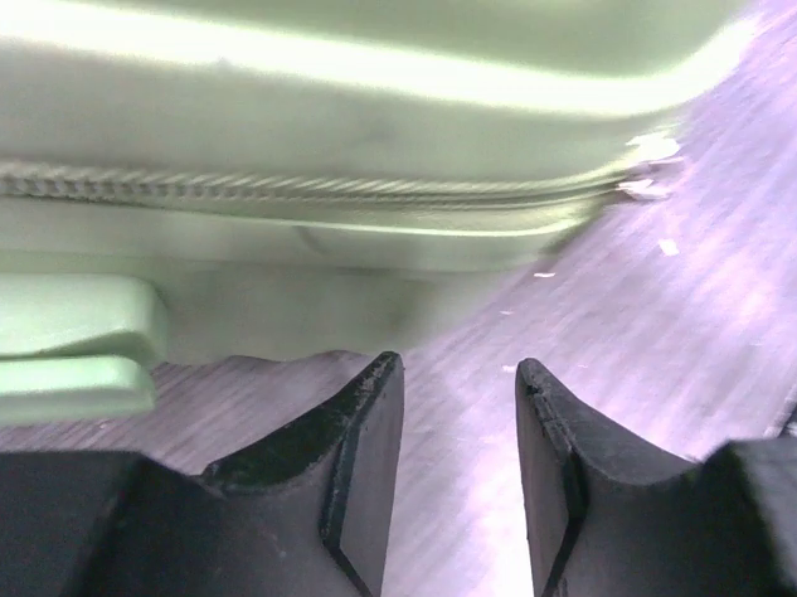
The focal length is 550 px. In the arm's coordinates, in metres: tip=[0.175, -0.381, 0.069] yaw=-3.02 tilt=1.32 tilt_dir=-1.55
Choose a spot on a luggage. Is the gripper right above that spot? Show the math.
Luggage: pixel (283, 169)
Going straight down, the gripper lands at: (407, 413)
Error right in the picture ≈ -0.051 m
Error up in the picture ≈ 0.003 m
Picture right, in the arm's axes = (cos(yaw), sin(yaw)) = (cos(-3.02), sin(-3.02)) = (-0.993, -0.121)
Picture up, in the arm's axes = (-sin(yaw), cos(yaw)) = (0.121, -0.993)
Move = error right * picture right + error up * picture up = -0.051 * (-0.993, -0.121) + 0.003 * (0.121, -0.993) = (0.051, 0.003) m
Target = tip + move = (0.175, -0.381) + (0.051, 0.003) = (0.226, -0.378) m
Distance to move = sqrt(0.051^2 + 0.003^2) = 0.051 m
Lined up (within 0.02 m)? 0.051 >= 0.02, so no
